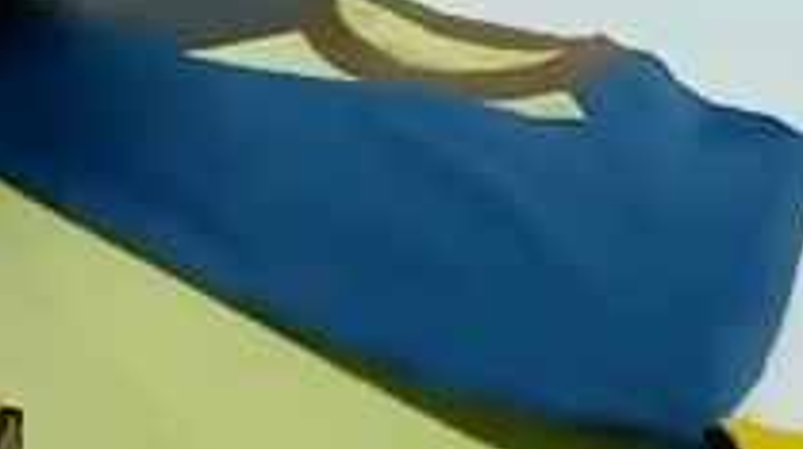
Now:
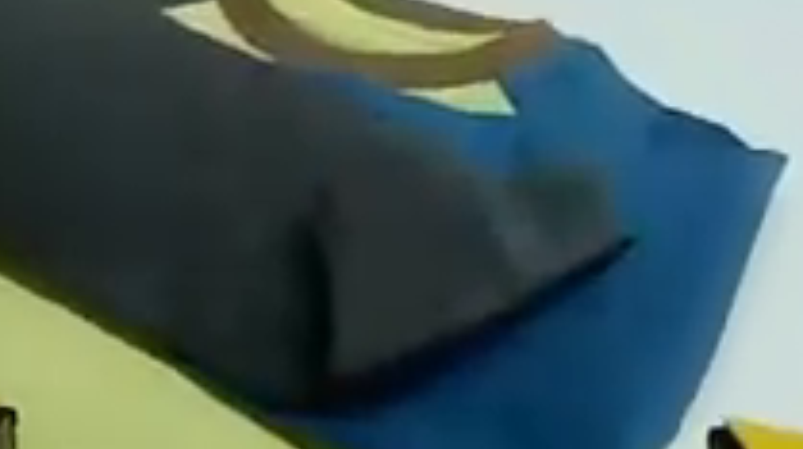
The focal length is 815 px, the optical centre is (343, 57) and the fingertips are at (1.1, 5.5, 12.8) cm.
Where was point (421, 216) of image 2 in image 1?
[512, 210]
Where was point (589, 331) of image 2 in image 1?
[674, 302]
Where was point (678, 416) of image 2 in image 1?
[759, 365]
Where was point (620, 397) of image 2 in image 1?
[708, 351]
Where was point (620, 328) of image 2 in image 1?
[701, 298]
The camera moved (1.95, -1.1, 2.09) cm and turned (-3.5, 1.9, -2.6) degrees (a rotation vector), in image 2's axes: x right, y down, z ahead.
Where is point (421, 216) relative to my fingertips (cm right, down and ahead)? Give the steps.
In image 1: (512, 210)
Lens distortion: small
Without the rotation = (512, 210) rotated by (3.5, -1.9, 2.6) degrees = (477, 165)
Shift in x = 477 − 421 = 56 px
Pixels from centre = 477 − 343 = 134 px
Depth = (focal length × move right − pixels from centre × move ahead) / shift = (815 × 1.95 − 134 × 2.09) / 56 = (1589.25 − 280.06) / 56 = 1309.19 / 56 = 23.4 cm
Right of the camera = (x − centre x) × depth / focal length = (421 − 343) × 23.4 / 815 = 2.2 cm
Down from the camera = (y − centre y) × depth / focal length = (216 − 57) × 23.4 / 815 = 4.6 cm
From the fingertips = (right, down, depth) − fingertips = (2.2, 4.6, 23.4) − (1.1, 5.5, 12.8) = (1.1, -0.9, 10.6) cm
If I closed now, would that point be between the fingertips? no
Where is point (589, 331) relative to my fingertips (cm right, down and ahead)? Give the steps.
In image 1: (674, 302)
Lens distortion: significant, but it mostly cancels in the depth
Without the rotation = (674, 302) rotated by (3.5, -1.9, 2.6) degrees = (628, 260)
Shift in y = 260 − 331 = -71 px
Pixels from centre = 260 − 57 = 203 px
Depth = (focal length × move down − pixels from centre × move ahead) / shift = (815 × (-1.1) − 203 × 2.09) / (-71) = (-896.5 − 424.27) / (-71) = -1320.77 / (-71) = 18.6 cm
Right of the camera ≈ 6.1 cm
Down from the camera ≈ 6.8 cm
From the fingertips = (right, down, depth) − fingertips = (6.1, 6.8, 18.6) − (1.1, 5.5, 12.8) = (5.0, 1.3, 5.8) cm
If I closed now, would that point be between the fingertips? no
